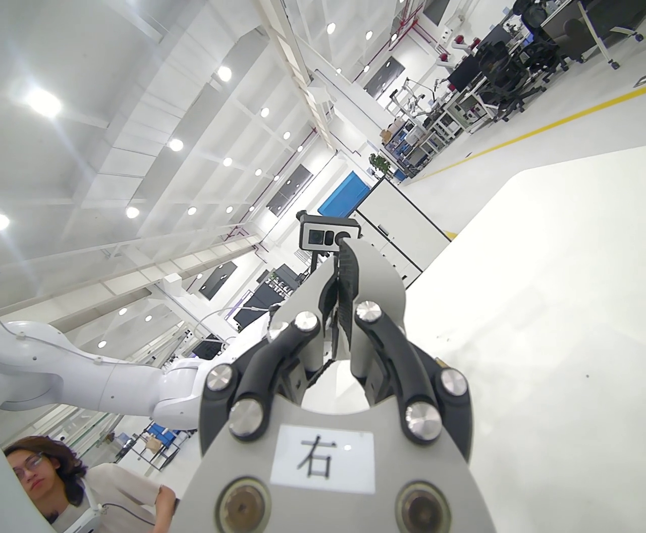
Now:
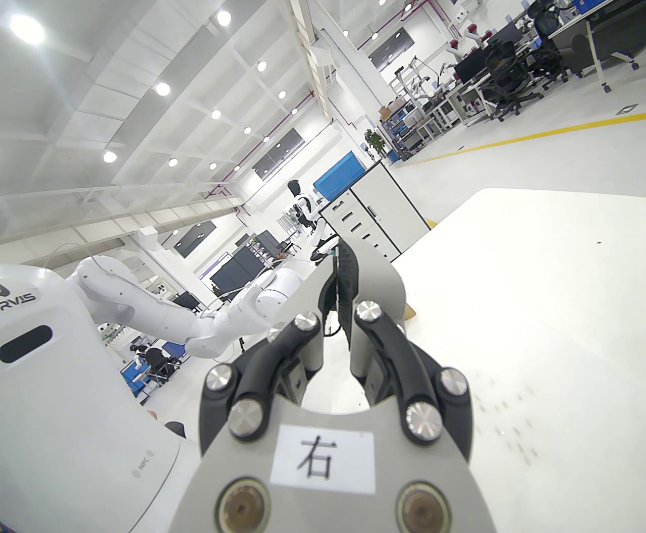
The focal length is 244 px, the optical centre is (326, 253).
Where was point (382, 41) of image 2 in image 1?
[374, 72]
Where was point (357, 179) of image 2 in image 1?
[363, 198]
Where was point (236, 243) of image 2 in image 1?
[257, 280]
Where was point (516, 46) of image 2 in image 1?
[507, 46]
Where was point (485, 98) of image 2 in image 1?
[485, 102]
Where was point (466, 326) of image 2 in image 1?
[568, 411]
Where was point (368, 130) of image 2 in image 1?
[372, 154]
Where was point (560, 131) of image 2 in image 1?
[577, 116]
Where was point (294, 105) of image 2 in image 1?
[299, 143]
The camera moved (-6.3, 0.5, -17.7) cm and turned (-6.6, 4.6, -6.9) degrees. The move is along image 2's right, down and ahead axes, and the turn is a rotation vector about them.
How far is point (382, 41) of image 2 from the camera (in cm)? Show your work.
Match in image 1: (374, 72)
Lens distortion: too large to triangulate
Depth by eye: about 549.6 cm
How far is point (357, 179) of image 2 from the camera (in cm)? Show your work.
Match in image 1: (363, 198)
Lens distortion: small
Corrected for the turn = (363, 198) rotated by (6.6, -4.6, 6.9) degrees = (352, 172)
Shift in y = 172 - 179 = -7 px, too small to triangulate
Depth by eye: about 211.7 cm
